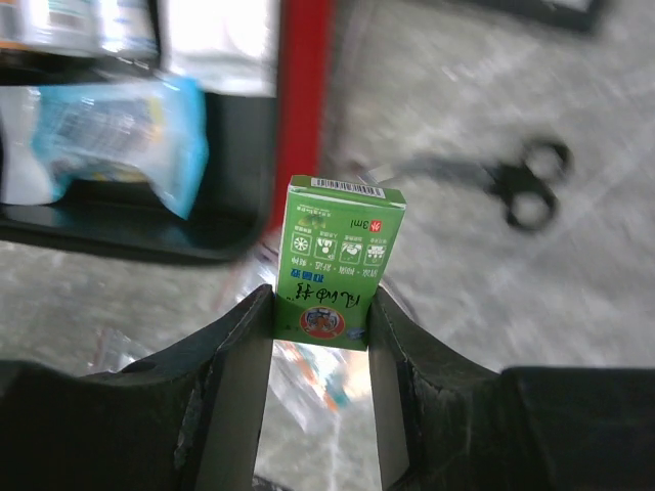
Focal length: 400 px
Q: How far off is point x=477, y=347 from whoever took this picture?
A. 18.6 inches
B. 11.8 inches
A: B.
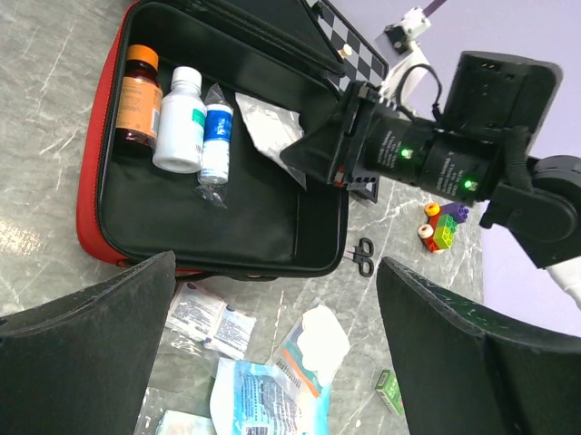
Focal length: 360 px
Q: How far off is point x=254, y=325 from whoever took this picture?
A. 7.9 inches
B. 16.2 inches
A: B.
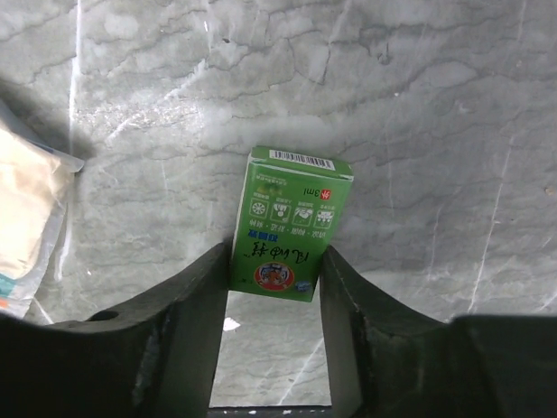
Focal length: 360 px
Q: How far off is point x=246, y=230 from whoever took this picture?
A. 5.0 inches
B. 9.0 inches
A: A.
